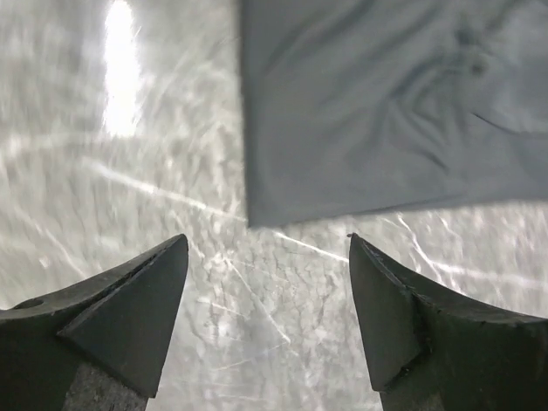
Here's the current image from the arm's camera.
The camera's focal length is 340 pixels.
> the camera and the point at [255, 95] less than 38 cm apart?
Yes.
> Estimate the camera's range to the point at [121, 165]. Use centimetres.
Roughly 26.8 cm.
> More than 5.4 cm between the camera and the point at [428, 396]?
Yes.
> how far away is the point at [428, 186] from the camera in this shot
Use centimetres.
Roughly 30.8 cm.
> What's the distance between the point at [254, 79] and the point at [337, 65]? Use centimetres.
Roughly 7.2 cm.
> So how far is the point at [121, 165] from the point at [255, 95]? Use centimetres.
Roughly 11.9 cm.
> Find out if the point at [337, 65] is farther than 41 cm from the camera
No.
